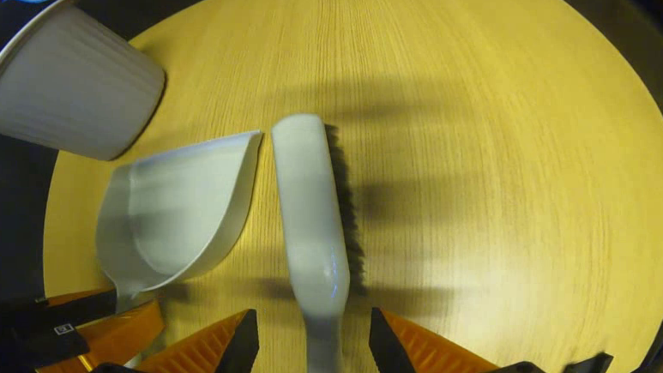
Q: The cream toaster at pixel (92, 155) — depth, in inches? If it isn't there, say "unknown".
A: unknown
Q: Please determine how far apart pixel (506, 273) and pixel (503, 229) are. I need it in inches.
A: 1.5 inches
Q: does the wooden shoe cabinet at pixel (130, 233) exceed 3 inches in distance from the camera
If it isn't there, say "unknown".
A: unknown
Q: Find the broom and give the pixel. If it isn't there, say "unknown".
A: (316, 243)
